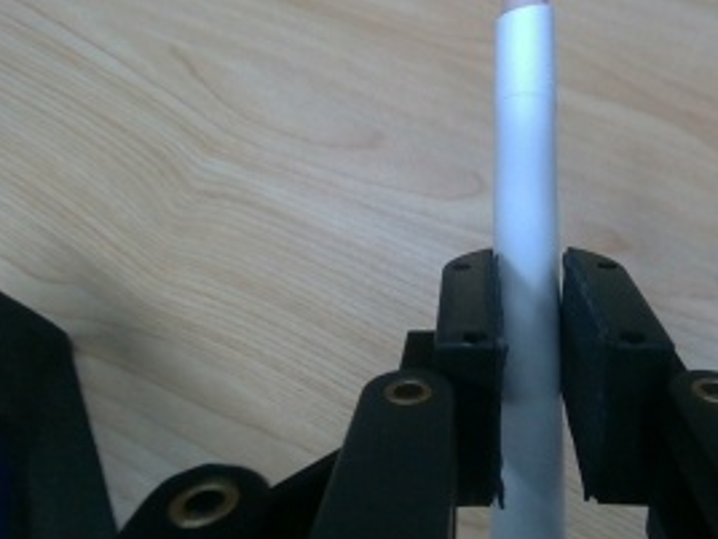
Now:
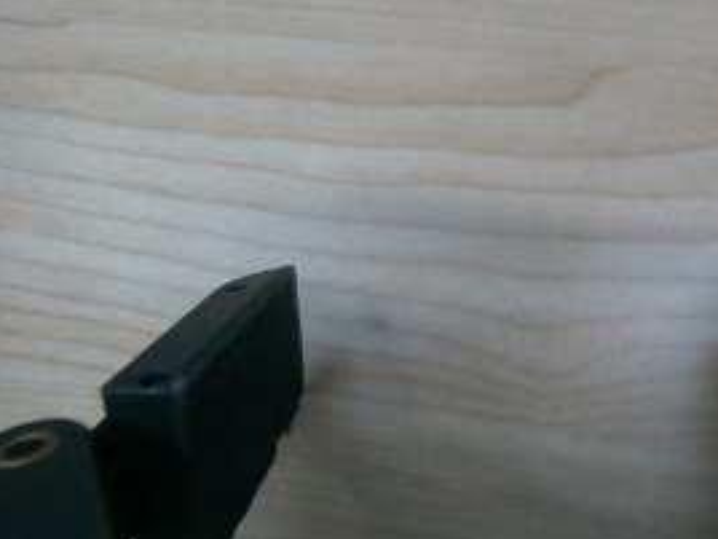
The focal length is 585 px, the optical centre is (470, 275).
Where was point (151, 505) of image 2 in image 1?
on the gripper
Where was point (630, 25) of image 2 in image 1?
out of view
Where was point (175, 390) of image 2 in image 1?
on the gripper
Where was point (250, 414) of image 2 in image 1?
on the gripper
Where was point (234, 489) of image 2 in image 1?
on the gripper
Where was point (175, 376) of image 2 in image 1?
on the gripper
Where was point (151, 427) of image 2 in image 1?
on the gripper
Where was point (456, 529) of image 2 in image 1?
out of view
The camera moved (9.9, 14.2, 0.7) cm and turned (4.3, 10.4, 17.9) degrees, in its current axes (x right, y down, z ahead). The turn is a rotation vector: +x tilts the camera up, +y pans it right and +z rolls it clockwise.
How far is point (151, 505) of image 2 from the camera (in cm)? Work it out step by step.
Match in image 1: it moves with the camera, so can't triangulate
Depth by eye ≈ 6.3 cm
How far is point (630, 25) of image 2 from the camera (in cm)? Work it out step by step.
Match in image 1: out of view, so can't triangulate
Depth by eye ≈ 14.1 cm
